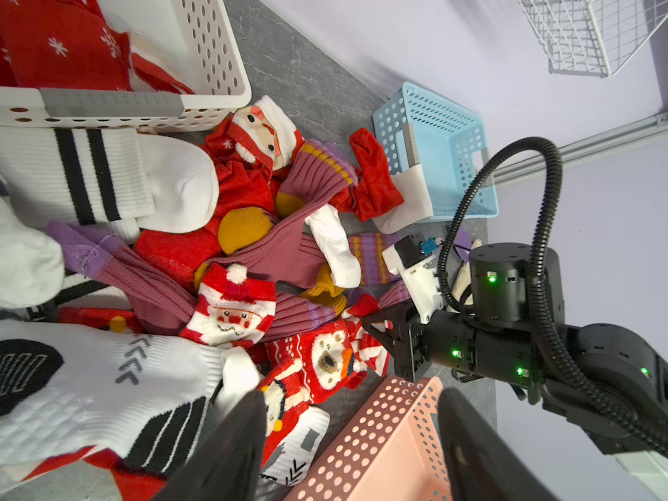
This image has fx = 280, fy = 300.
Working up from the photo's lower edge, would the white snowflake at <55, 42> be met later than the Santa sock at <233, 317>?
yes
Loading items starting from the right side of the image, is the white snowflake loaded after or before the Santa sock at <233, 317>?
after
If a cloth were dragged sideways across the view toward the right, which would be the final one it met, the Santa sock at <233, 317> or the white snowflake?
the Santa sock
Were the white basket at <188, 28> exchanged with an item placed at the very middle of the picture, in which direction, right or left, would the item be carried?
left
